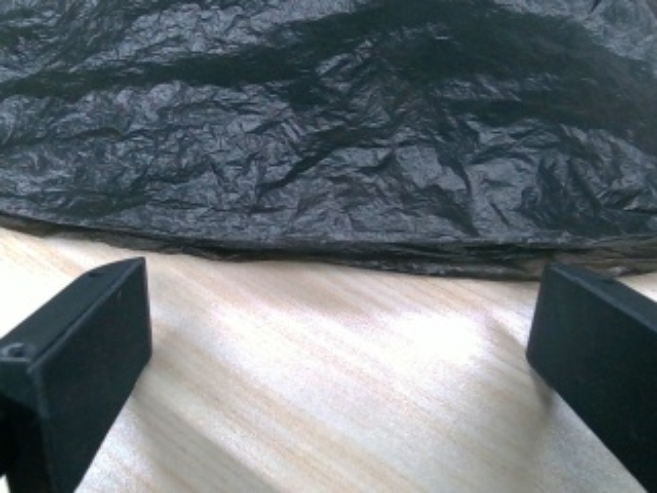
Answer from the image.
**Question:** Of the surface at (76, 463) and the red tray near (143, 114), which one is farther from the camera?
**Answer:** This image doesn't seem to have a red tray in it.

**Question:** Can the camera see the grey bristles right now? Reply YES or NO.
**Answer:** NO

**Question:** At which pixel can you see the bag, and how far away, in metres?
**Answer:** (292, 144), 0.133 metres

